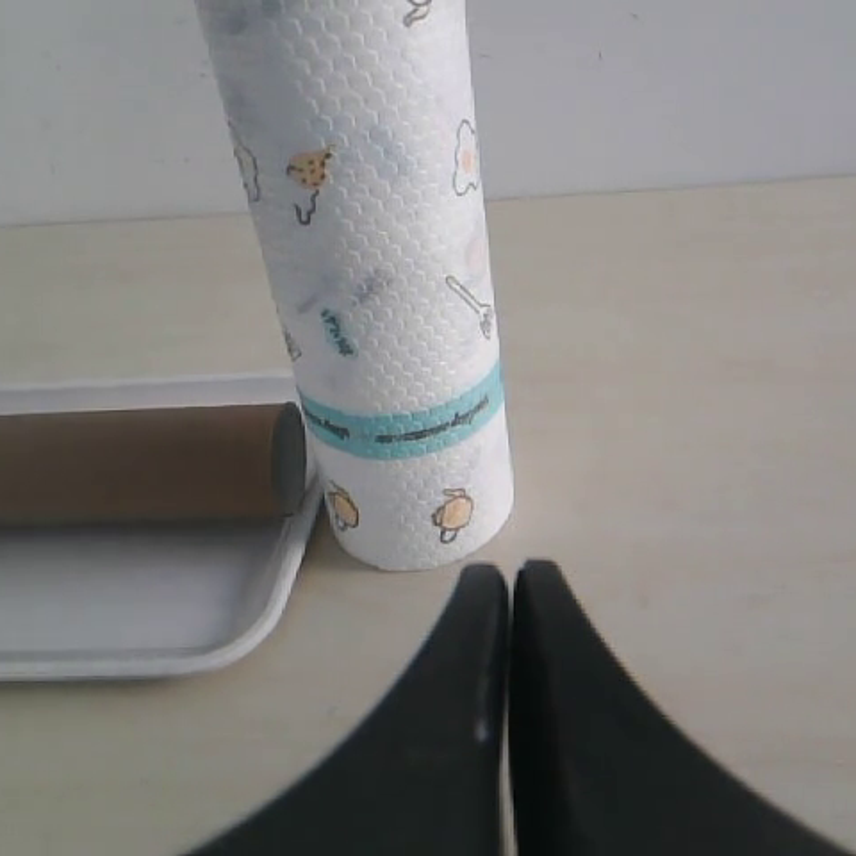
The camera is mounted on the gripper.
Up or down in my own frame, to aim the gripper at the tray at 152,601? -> To aim directly at the tray at 152,601, the end effector must shift, in its own frame, down.
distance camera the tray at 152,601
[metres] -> Roughly 0.363 m.
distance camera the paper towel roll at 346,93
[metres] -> Roughly 0.257 m.
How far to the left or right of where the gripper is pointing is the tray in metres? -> It comes to 0.146 m left.
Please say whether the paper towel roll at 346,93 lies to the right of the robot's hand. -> no
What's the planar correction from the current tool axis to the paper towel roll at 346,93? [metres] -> The gripper should go 0.047 m left and 0.064 m up.
